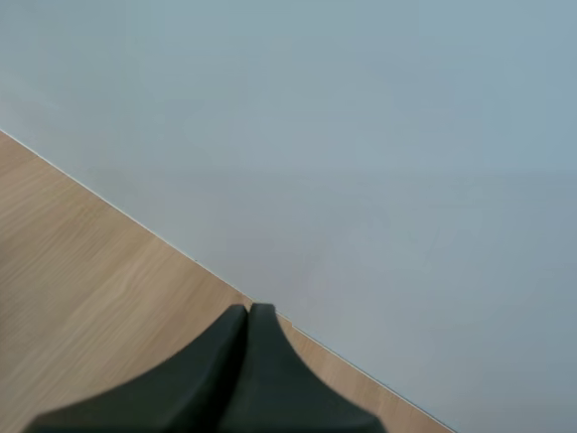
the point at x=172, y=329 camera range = 44.0 cm
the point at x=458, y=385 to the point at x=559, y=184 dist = 27.3 cm
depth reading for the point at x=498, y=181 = 25.4 cm
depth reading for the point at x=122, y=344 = 41.3 cm
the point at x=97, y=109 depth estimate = 39.7 cm
